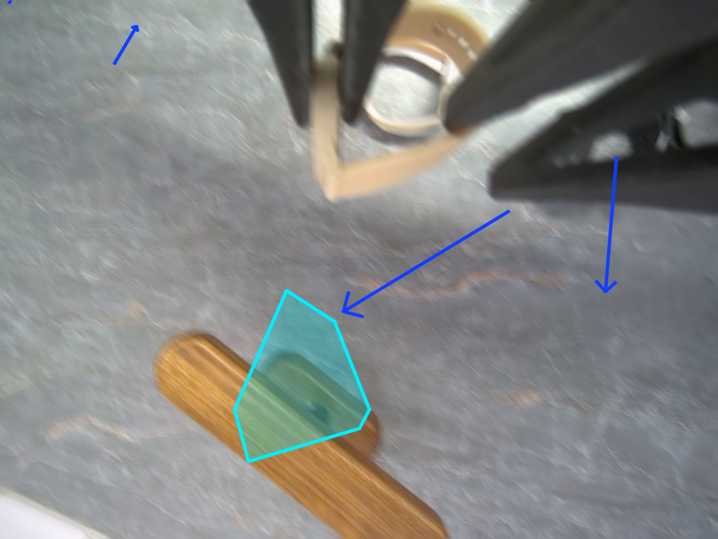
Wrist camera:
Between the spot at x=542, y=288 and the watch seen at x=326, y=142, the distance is 24.0 cm.
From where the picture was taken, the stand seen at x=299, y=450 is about 21.0 cm away.
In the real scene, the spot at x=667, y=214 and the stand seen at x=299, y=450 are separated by 31.3 cm, point to point.
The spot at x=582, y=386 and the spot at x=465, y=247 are 15.1 cm apart.
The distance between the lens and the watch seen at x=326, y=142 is 8.6 cm.
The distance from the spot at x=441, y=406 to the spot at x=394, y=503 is 9.5 cm.
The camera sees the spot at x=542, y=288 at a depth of 26.0 cm.
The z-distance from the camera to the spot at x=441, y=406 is 28.7 cm.
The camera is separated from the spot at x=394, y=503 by 21.6 cm.
